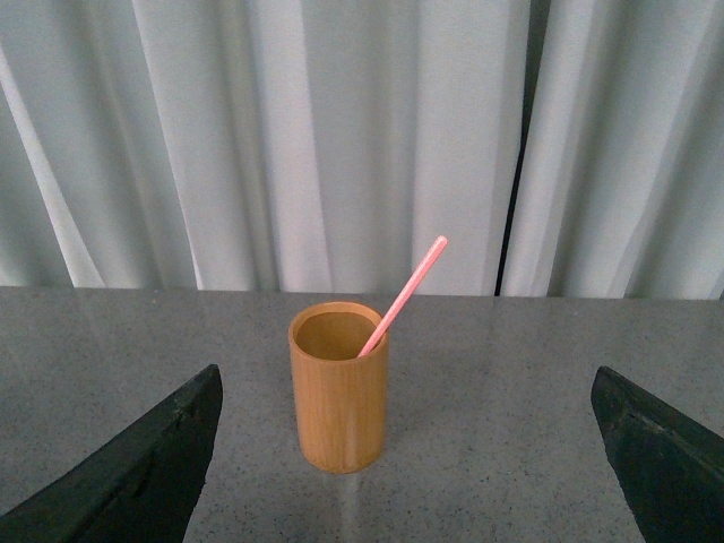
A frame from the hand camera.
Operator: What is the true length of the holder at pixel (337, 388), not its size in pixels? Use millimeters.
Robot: 147 millimeters
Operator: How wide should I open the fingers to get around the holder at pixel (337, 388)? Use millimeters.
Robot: 73 millimeters
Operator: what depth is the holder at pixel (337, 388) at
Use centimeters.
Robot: 33.6 centimeters
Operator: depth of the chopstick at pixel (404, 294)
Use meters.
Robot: 0.335 meters
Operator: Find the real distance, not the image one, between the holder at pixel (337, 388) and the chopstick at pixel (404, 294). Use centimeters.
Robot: 8.6 centimeters
